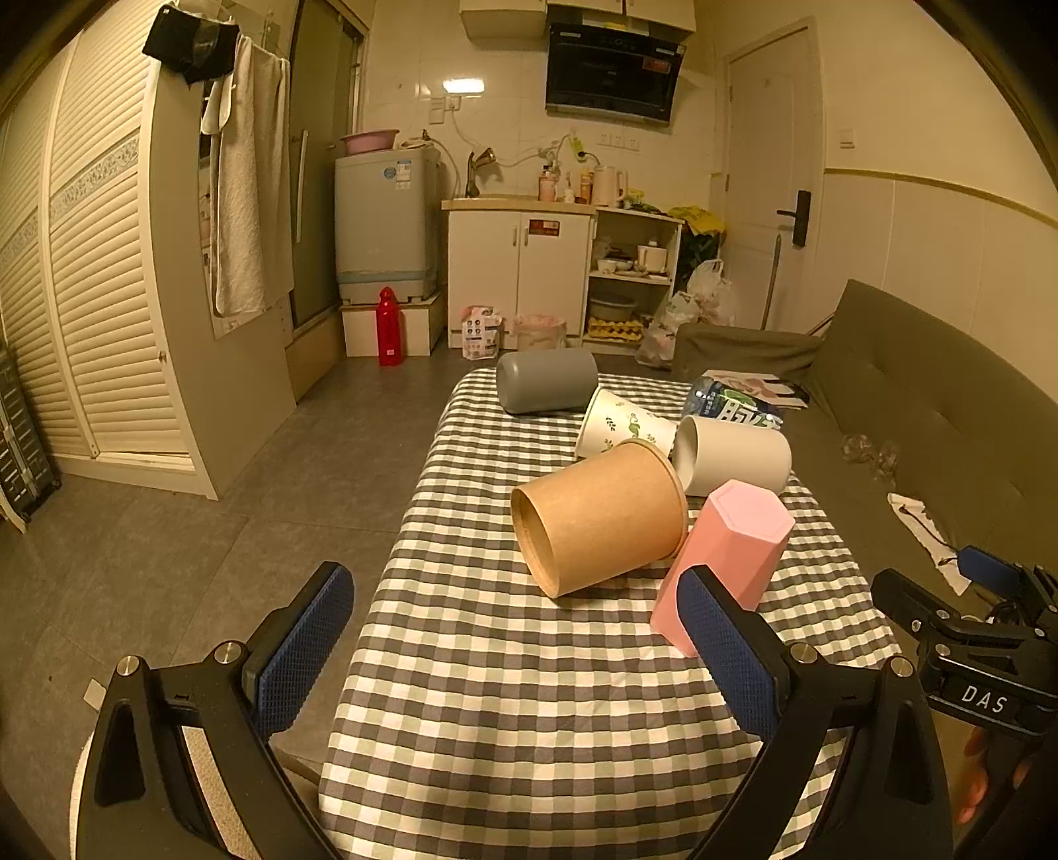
Question: If the photo were rotated a quarter turn clockwise, would the pink hexagonal cup near x=740, y=532 end up nearer the bottom or top?
Answer: bottom

Question: Were the photo reflected across its vertical midline, where would the pink hexagonal cup near x=740, y=532 end up, left or right?
Answer: left

